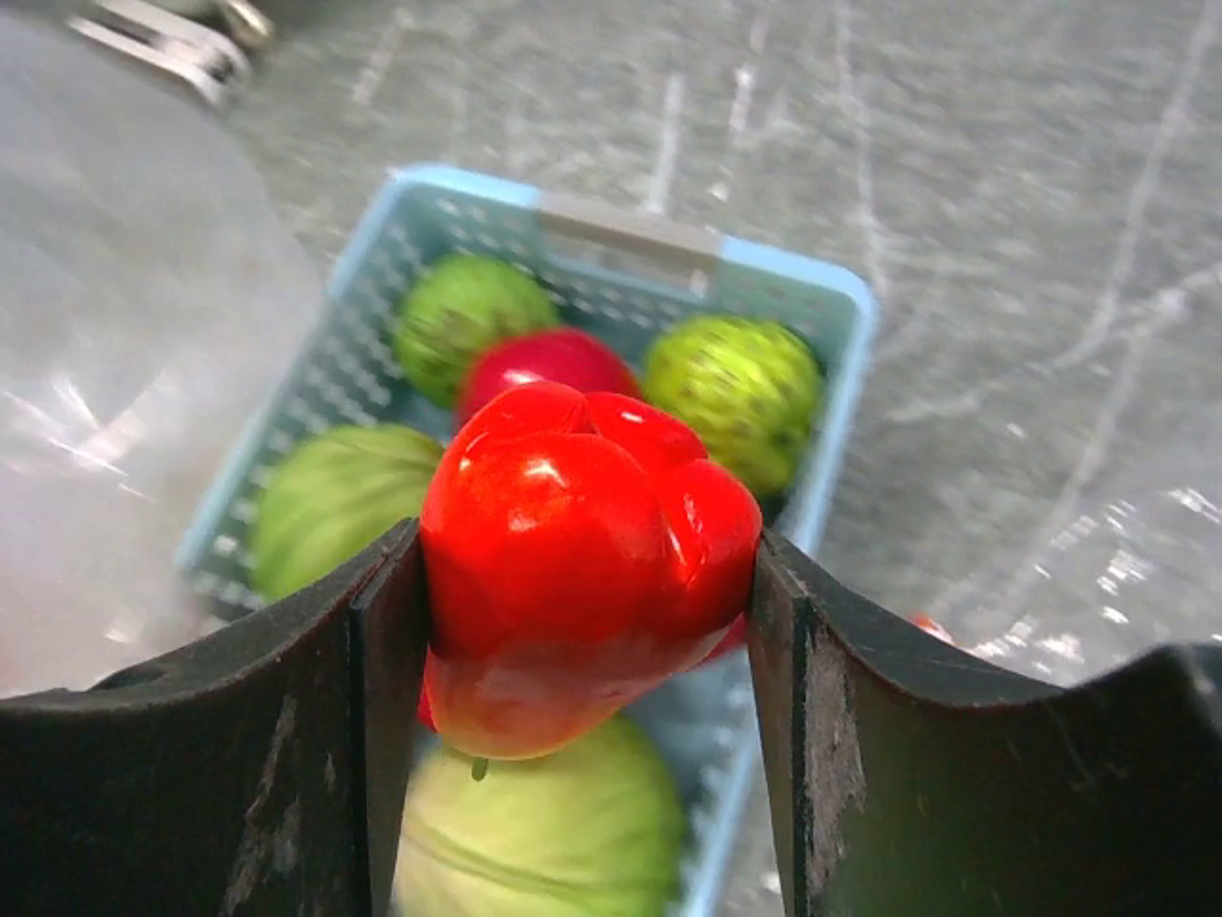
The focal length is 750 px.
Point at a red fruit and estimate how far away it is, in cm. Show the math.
Position in the image: (569, 358)
Edges: (465, 385), (620, 358)
Size in pixels = √((620 − 465)² + (385 − 358)²) = 157 px
Real size ≈ 6.0 cm
Depth = focal length × real size / size in pixels = 750 × 6.0 / 157 = 28.7 cm
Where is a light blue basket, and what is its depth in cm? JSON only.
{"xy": [625, 276], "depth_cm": 32.6}
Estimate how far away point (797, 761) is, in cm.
10.3
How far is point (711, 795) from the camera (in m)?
0.254
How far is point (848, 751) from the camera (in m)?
0.080
